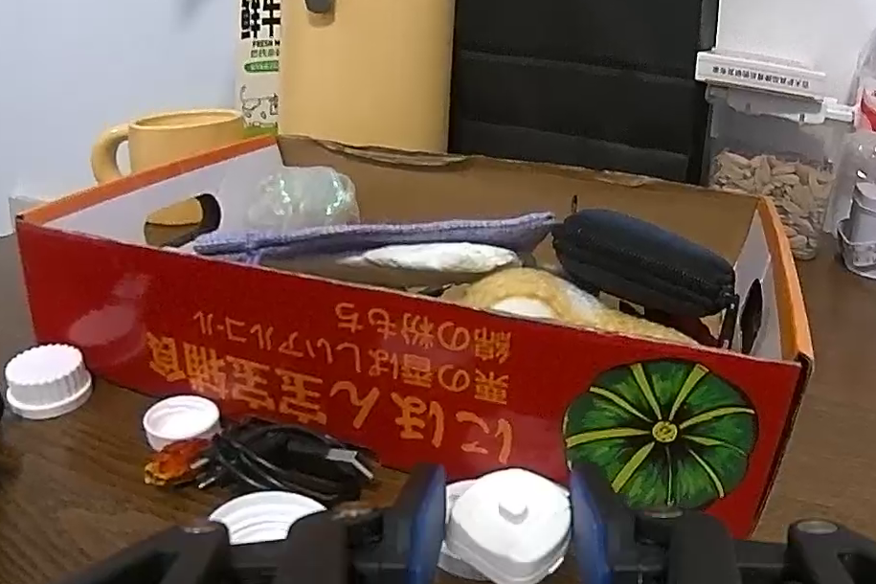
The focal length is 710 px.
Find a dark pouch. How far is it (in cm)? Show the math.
Pixel: (610, 253)
Endpoints: (552, 231), (735, 298)
Size in pixels = sqrt((735 - 552)**2 + (298 - 231)**2) = 195 px
Physical size ~ 7.2 cm
Depth = focal length * physical size / size in pixels = 710 * 7.2 / 195 = 26.2 cm
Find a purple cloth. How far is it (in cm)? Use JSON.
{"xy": [519, 235], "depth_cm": 27.2}
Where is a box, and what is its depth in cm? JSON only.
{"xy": [418, 378], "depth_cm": 22.6}
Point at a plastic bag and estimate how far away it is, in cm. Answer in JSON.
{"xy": [296, 196], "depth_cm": 40.2}
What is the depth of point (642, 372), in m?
0.202
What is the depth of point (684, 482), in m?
0.214
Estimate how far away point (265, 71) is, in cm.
61.1
